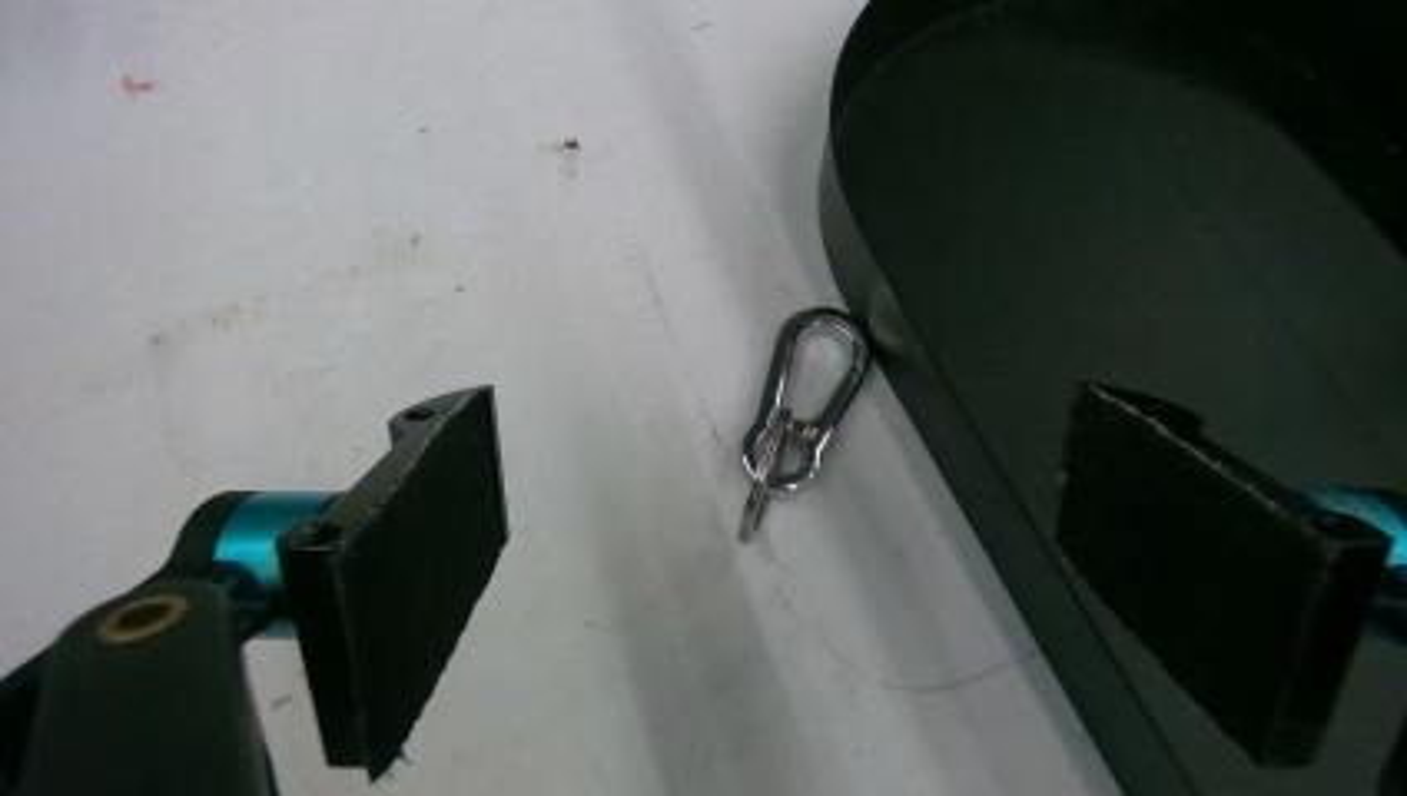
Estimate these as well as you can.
please estimate depth for the small silver carabiner
Report lengths in mm.
Answer:
169
how long the small silver carabiner in real life
Report lengths in mm.
Answer:
46
From this photo, how wide is the small silver carabiner? Report lengths in mm.
Answer:
19
